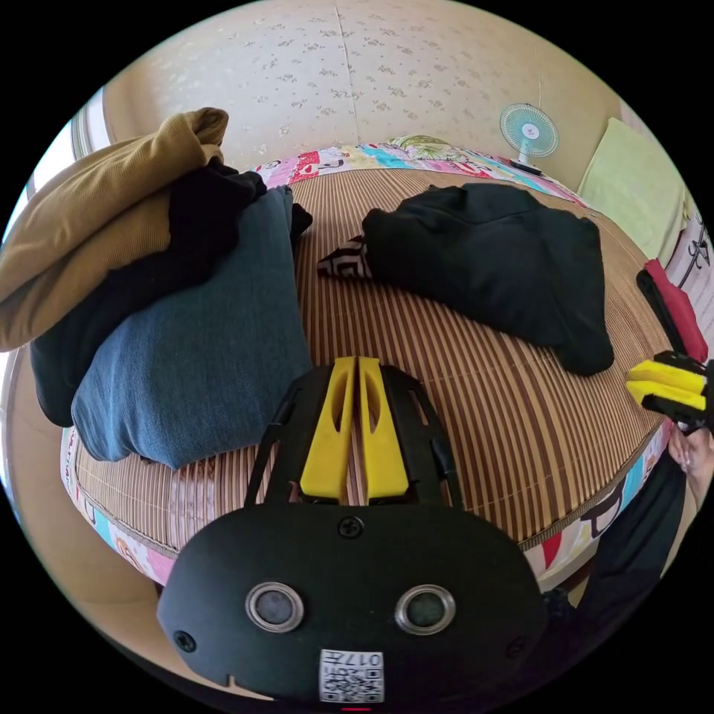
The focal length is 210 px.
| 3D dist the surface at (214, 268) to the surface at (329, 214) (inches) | 15 |
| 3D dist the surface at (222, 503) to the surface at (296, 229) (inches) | 18 |
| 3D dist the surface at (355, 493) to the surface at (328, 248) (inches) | 15 |
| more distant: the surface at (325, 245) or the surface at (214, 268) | surface at (325, 245) |
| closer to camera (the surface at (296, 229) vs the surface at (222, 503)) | surface at (222, 503) |
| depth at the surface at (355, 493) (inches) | 6 |
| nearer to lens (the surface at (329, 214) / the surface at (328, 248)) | surface at (328, 248) |
